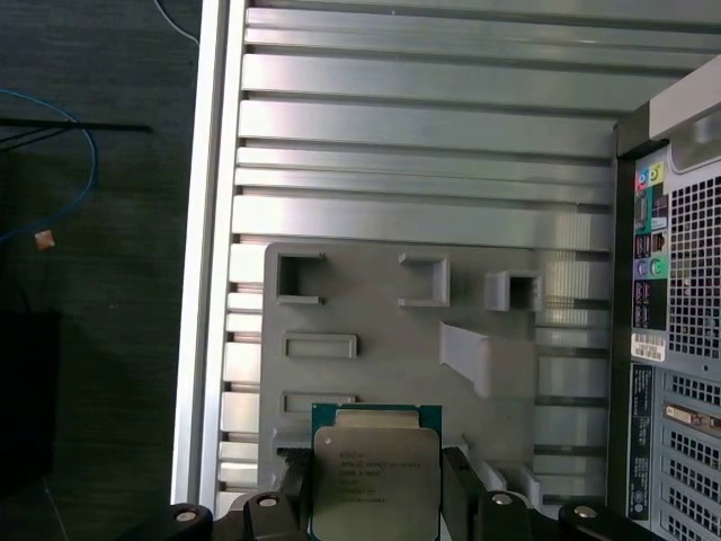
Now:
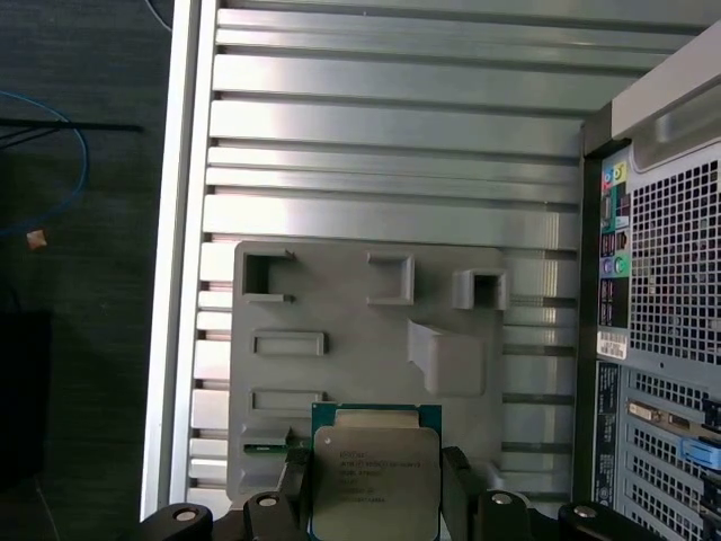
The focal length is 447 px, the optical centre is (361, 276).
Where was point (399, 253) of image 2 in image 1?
[434, 254]
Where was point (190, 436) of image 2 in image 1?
[220, 439]
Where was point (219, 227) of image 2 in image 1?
[248, 227]
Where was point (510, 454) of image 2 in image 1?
[543, 457]
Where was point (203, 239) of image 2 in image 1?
[232, 240]
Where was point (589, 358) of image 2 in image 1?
[624, 361]
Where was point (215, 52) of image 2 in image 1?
[244, 51]
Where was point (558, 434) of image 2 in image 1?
[590, 437]
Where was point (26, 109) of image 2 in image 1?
[35, 110]
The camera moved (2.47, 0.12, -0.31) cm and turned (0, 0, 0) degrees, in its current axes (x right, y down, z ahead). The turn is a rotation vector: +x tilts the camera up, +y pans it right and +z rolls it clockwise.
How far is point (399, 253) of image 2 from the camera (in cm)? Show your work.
Same point in image 1: (434, 254)
Lens distortion: small
With the camera's turn undone = (434, 254) rotated by (0, 0, 0) degrees = (434, 254)
Disparity in x = 434 - 399 = 35 px
Pixels from centre = 434 - 361 = 73 px
Depth = (focal length * move right - pixels from centre * move ahead) / disparity = (447 * 2.47 - 73 * (-0.31)) / 35 = (1104.09 - (-22.63)) / 35 = 1126.72 / 35 = 32.2 cm
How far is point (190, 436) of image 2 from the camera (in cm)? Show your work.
Same point in image 1: (220, 439)
Lens distortion: small
With the camera's turn undone = (220, 439) rotated by (0, 0, 0) degrees = (220, 439)
Disparity in x = 220 - 190 = 30 px
Pixels from centre = 220 - 361 = -141 px
Depth = (focal length * move right - pixels from centre * move ahead) / disparity = (447 * 2.47 - (-141) * (-0.31)) / 30 = (1104.09 - 43.71) / 30 = 1060.38 / 30 = 35.3 cm
